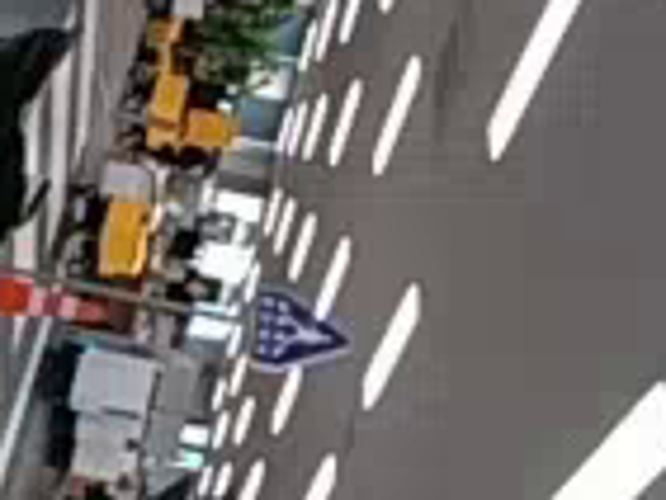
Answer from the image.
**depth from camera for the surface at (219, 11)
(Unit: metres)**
9.22 meters

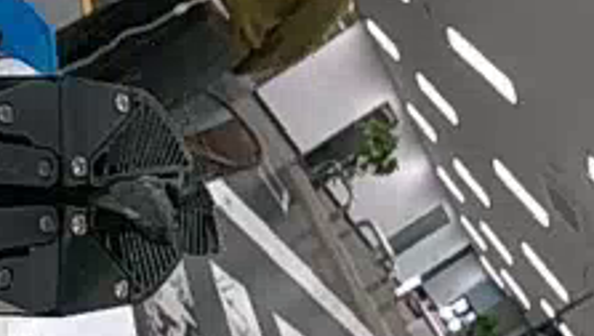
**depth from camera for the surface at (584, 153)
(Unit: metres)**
4.43 meters

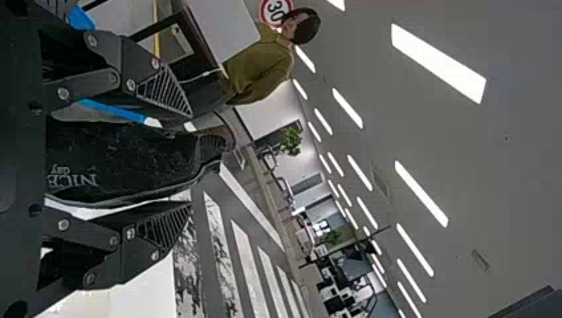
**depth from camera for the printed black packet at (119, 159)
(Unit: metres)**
0.13 meters

